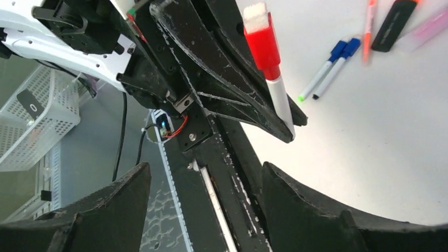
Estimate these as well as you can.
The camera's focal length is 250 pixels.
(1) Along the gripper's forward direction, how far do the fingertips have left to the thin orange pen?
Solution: 279 mm.
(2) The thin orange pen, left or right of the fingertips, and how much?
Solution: 237 mm to the right.
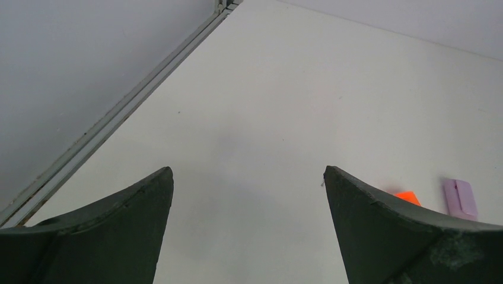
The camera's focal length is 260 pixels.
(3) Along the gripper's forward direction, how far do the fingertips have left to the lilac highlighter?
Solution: 39 mm.
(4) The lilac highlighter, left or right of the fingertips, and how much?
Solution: 226 mm to the right.
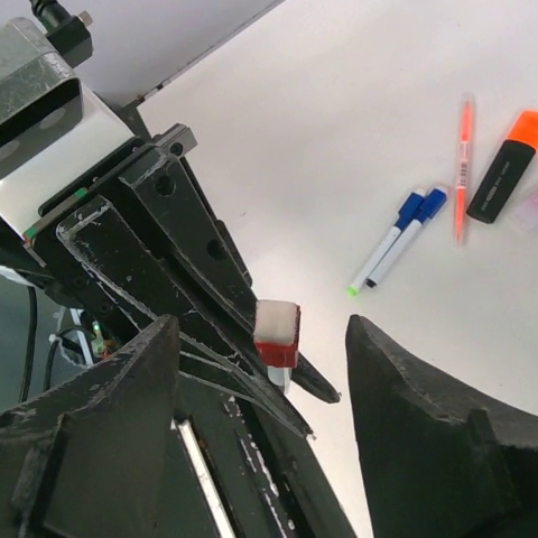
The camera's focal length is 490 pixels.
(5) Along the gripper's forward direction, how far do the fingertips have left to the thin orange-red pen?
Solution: 327 mm.
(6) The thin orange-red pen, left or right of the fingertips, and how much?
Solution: 189 mm to the right.
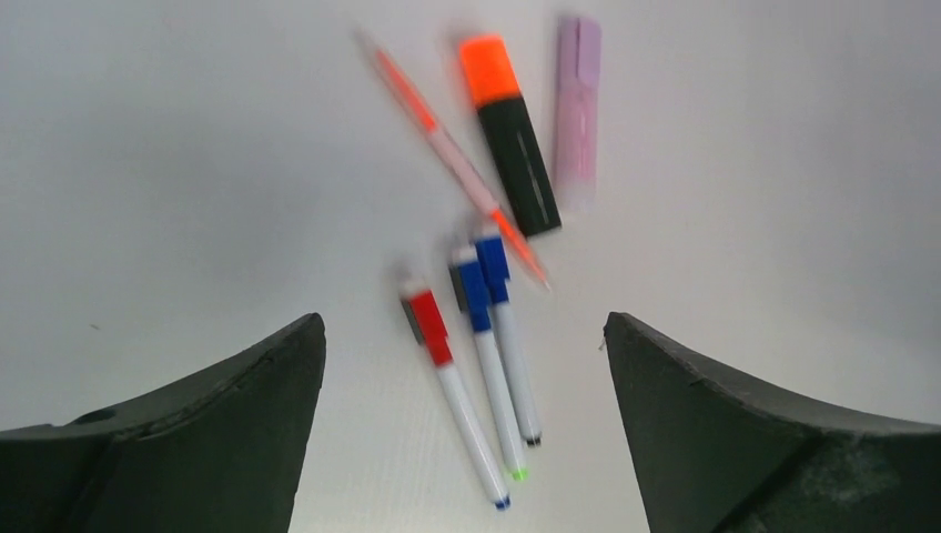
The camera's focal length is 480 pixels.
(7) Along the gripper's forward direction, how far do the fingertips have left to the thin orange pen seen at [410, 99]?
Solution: 130 mm.
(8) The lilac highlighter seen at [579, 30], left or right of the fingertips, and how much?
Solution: 65 mm to the right.
